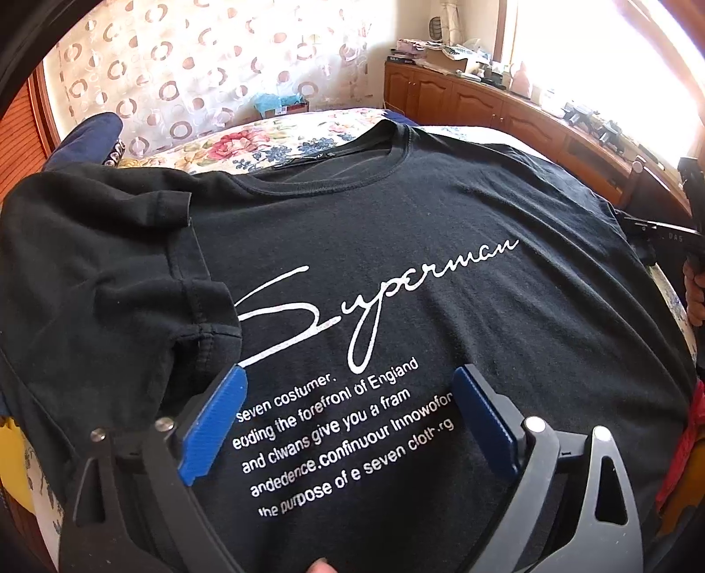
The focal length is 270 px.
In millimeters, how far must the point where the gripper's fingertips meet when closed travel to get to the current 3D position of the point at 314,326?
25

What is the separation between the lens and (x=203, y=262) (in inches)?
5.87

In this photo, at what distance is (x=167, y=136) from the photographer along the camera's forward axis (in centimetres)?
127.8

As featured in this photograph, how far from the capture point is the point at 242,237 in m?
0.164

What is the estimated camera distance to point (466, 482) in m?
0.082

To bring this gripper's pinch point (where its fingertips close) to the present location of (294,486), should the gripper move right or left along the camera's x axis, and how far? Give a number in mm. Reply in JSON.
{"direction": "left", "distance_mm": 21}

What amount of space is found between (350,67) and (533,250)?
2.038 meters

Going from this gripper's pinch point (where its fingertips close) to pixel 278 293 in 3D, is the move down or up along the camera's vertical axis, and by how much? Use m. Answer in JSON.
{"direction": "up", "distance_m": 0.035}

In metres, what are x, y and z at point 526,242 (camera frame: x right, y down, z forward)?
(0.128, -0.037, 0.165)

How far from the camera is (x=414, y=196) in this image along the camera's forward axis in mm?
196

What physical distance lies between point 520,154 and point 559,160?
3.370 ft

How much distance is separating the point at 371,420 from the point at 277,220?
0.137 meters

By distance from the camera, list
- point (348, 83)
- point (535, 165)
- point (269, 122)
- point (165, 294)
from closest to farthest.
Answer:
1. point (165, 294)
2. point (535, 165)
3. point (269, 122)
4. point (348, 83)

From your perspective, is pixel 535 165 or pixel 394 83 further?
pixel 394 83

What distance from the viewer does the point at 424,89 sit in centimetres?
135.7

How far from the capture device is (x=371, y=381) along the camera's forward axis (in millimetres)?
114

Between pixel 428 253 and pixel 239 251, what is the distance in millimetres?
116

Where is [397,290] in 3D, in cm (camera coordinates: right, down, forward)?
(2.6, -0.2, 14.3)

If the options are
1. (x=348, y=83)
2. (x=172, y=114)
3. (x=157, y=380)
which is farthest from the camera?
(x=348, y=83)

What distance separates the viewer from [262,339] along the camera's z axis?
0.126m

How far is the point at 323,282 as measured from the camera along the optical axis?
0.146 m

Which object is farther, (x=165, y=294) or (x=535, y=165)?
(x=535, y=165)

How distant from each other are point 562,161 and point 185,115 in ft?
7.023

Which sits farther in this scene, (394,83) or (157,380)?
(394,83)

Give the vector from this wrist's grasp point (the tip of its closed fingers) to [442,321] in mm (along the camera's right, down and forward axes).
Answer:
(47, -20, 0)

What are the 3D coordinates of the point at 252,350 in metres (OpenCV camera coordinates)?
(-0.046, 0.027, 0.122)

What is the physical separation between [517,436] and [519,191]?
22.8cm
